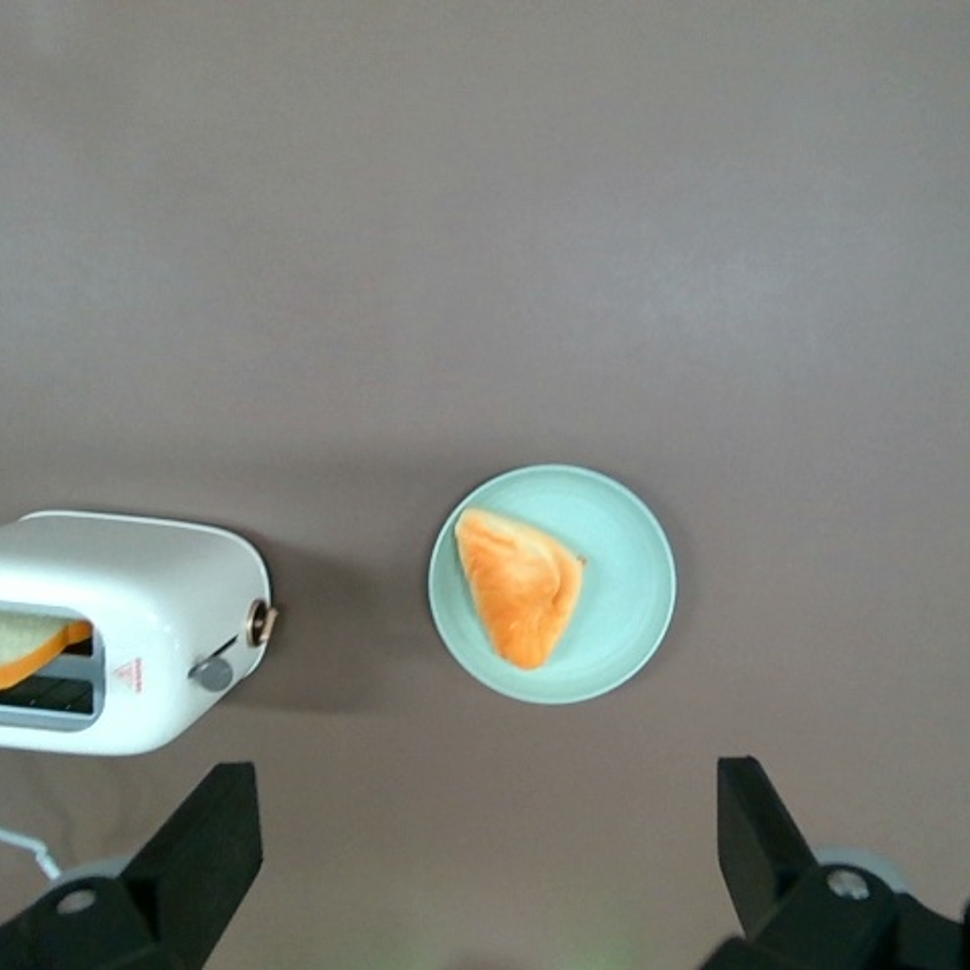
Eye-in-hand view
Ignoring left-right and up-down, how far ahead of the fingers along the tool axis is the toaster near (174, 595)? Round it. Approx. 0.37 meters.
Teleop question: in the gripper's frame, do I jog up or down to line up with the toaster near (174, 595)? Down.
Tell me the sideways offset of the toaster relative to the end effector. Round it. 0.24 meters left.
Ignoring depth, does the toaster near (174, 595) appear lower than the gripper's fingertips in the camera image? No.
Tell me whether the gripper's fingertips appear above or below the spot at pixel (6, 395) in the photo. Below.
